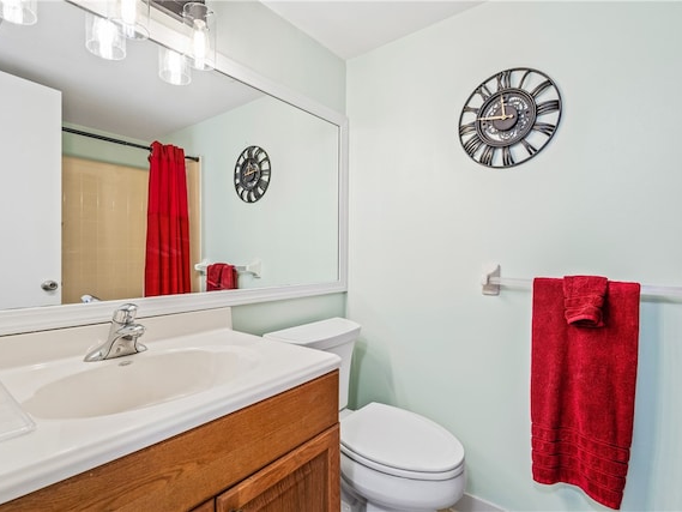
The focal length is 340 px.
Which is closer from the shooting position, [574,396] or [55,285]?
[55,285]

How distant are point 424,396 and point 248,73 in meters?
1.56

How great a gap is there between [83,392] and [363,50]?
1790 millimetres

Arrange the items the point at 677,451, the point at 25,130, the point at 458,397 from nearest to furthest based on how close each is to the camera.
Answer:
the point at 25,130, the point at 677,451, the point at 458,397

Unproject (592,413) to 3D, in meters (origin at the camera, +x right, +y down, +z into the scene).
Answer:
(0.81, 0.50, 1.09)

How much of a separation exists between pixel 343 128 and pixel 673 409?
5.61 feet

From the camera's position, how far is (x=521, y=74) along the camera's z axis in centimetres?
130

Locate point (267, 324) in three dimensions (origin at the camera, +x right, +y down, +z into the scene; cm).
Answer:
(-31, 29, 146)

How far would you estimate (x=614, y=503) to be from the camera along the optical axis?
1.04m

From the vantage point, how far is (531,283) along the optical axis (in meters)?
1.26

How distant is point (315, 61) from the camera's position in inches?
65.6

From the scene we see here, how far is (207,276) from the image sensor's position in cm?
124

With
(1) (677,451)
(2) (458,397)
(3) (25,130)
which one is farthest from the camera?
(2) (458,397)

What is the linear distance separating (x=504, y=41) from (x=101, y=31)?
1.39 m

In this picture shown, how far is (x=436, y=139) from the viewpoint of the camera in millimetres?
1524

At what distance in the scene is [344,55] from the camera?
5.87ft

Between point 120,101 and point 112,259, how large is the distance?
18.9 inches

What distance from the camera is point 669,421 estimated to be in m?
1.07

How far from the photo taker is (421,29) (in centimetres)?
156

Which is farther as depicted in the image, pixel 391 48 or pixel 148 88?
pixel 391 48

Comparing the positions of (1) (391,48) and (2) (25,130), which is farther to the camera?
(1) (391,48)

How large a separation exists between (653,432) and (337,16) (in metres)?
1.94

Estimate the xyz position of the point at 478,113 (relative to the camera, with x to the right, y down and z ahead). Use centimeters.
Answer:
(56, -58, 140)
